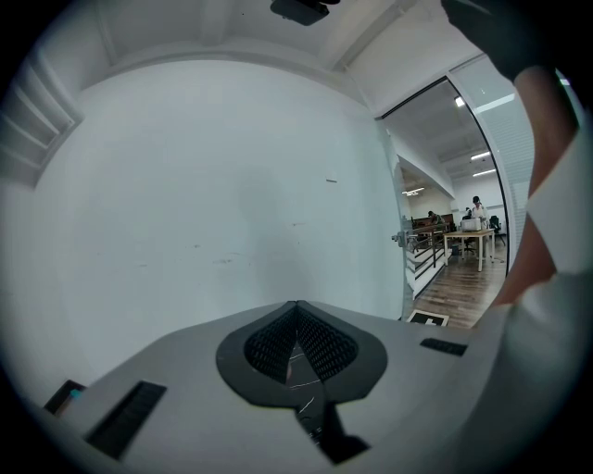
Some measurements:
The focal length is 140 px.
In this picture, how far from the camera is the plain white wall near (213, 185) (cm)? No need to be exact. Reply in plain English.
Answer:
The distance from the camera to the plain white wall near (213, 185) is 58 centimetres.
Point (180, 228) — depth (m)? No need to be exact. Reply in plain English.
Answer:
The estimated depth of point (180, 228) from the camera is 0.51 metres.
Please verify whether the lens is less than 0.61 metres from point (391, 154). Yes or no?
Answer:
No.
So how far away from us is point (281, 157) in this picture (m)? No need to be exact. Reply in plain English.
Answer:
Along the camera's viewing axis, point (281, 157) is 0.73 metres out.
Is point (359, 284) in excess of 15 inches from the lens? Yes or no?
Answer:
Yes.
